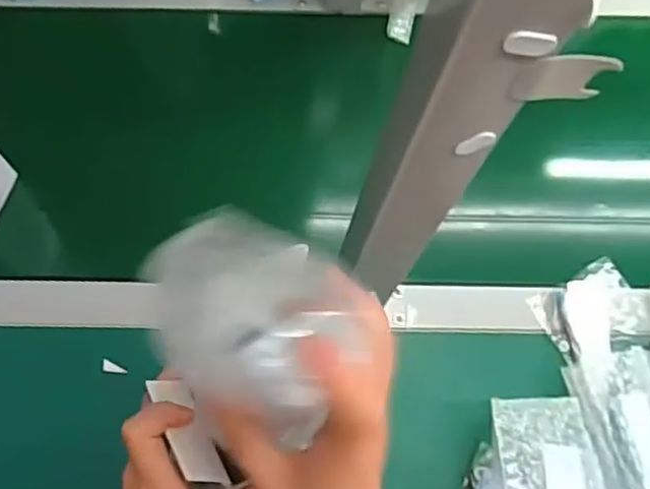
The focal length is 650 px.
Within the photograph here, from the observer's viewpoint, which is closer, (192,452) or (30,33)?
(192,452)

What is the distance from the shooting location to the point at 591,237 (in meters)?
0.627

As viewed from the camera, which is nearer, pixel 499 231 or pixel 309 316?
pixel 309 316

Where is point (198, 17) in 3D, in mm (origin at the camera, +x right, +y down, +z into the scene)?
(-151, -268, 760)

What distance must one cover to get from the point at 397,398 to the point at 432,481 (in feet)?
0.244

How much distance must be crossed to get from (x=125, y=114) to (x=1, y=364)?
0.315 meters

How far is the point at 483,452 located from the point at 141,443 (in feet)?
1.026

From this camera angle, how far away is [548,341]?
1.902 ft

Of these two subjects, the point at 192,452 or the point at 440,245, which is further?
the point at 440,245

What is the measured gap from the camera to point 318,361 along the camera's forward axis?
258 mm

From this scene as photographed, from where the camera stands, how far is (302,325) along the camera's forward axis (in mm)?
261

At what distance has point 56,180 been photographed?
2.284 ft

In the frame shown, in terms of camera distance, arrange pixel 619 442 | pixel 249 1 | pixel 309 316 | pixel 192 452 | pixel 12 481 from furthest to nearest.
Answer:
pixel 249 1 > pixel 12 481 > pixel 619 442 > pixel 192 452 > pixel 309 316

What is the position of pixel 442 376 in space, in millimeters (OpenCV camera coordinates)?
(101, 116, 580)

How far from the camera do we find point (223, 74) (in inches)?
31.61

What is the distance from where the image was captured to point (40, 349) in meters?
0.646

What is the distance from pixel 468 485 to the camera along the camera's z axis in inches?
20.74

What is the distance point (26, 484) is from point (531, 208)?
559mm

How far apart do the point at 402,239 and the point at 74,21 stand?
0.506m

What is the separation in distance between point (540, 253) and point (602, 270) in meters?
0.056

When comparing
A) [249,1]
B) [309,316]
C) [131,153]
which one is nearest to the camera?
[309,316]

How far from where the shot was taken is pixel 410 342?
22.96 inches

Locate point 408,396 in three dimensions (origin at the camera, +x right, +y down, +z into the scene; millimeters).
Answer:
(72, 134, 581)
